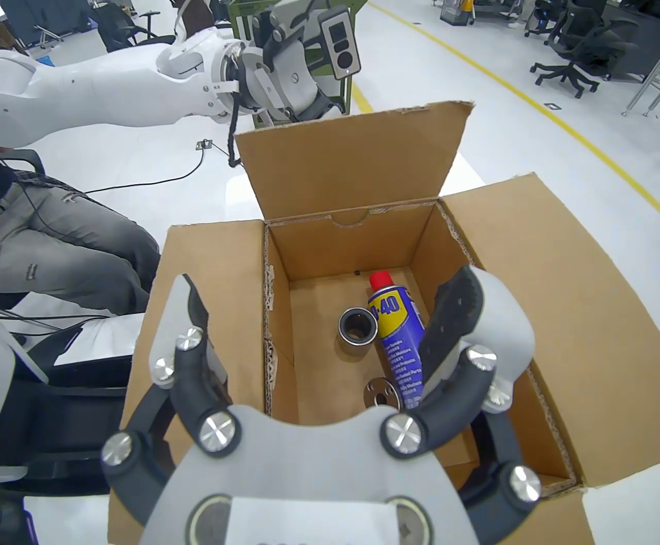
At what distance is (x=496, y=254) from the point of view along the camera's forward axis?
0.842 feet

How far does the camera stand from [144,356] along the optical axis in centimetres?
22.1

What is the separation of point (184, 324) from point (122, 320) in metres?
0.804

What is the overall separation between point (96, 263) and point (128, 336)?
0.804ft

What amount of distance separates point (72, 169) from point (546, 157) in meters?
3.411

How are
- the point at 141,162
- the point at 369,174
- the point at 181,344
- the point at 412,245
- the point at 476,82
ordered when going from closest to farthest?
the point at 181,344 → the point at 369,174 → the point at 412,245 → the point at 141,162 → the point at 476,82

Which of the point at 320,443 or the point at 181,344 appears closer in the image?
the point at 320,443

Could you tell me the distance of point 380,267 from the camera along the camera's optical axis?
43.6 cm

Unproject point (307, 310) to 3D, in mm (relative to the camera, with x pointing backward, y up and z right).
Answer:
(-409, -75, -25)

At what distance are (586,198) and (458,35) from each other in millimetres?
2933

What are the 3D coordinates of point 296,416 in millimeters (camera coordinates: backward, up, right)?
(-310, -192, -33)

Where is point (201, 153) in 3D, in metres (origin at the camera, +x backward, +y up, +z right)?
(-1.722, 0.795, -0.858)

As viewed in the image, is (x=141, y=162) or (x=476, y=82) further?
(x=476, y=82)

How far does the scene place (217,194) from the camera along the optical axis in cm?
148.7

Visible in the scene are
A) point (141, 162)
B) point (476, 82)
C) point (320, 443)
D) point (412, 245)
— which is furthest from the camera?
point (476, 82)

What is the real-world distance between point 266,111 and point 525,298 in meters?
0.332

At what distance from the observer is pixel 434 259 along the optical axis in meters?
0.342

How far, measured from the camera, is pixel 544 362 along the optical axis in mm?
198

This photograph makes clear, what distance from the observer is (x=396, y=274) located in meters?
0.432

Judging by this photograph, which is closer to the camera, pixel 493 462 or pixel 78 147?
pixel 493 462

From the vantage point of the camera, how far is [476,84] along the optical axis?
2.181m

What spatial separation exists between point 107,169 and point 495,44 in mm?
4339

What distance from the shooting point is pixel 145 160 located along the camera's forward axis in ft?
5.604
